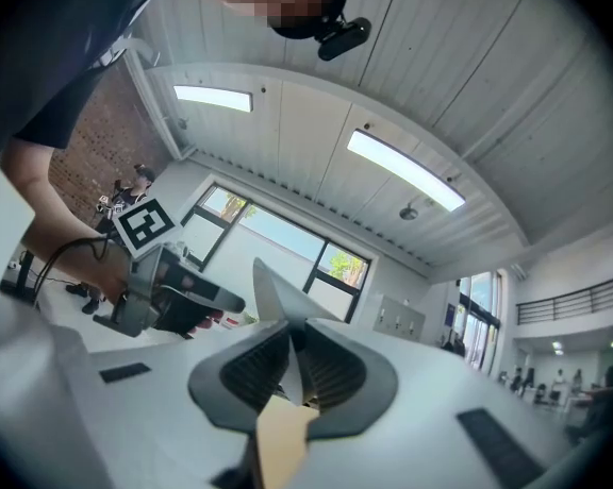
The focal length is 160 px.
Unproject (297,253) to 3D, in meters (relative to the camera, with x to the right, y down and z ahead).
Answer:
(-0.155, 0.158, 2.763)

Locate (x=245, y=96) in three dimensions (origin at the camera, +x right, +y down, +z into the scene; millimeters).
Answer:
(-536, -1338, 1061)

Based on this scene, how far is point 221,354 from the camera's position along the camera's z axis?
64 mm

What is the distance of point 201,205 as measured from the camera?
272.0 centimetres

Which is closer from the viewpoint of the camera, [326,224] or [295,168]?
[295,168]

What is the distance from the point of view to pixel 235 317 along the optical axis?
2.106 meters

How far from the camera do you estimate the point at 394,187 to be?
5.672 feet

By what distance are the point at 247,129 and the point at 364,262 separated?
9.500ft

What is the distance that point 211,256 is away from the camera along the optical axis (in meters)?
2.456

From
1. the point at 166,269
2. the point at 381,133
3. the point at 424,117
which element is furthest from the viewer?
the point at 381,133

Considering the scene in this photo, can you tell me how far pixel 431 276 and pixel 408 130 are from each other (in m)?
2.783

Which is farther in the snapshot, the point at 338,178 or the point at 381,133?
the point at 338,178

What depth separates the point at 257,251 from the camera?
2.655 metres

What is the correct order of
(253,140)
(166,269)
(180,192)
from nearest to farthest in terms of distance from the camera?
(166,269), (253,140), (180,192)

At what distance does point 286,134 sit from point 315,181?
767 mm

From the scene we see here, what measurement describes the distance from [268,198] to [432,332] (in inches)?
154.06

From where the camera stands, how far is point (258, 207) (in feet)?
9.507

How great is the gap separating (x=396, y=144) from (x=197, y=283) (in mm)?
1799

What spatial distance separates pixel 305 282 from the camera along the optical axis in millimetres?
2641

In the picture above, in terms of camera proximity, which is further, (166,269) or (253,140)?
(253,140)

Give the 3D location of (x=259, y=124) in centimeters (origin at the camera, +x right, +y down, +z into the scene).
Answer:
(-58.1, -150.5, 167.2)

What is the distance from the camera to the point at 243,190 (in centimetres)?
273.4

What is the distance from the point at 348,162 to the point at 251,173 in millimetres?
1785
